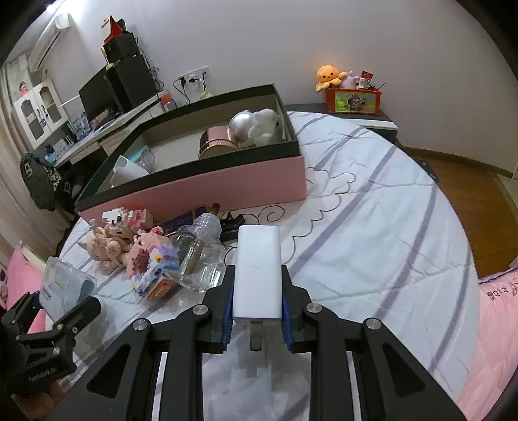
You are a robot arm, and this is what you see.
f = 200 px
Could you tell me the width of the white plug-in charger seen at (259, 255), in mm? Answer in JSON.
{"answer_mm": 23}
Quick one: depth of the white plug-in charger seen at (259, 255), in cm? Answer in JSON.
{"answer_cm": 9.9}
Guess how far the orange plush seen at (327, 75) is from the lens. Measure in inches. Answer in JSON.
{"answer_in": 32.8}
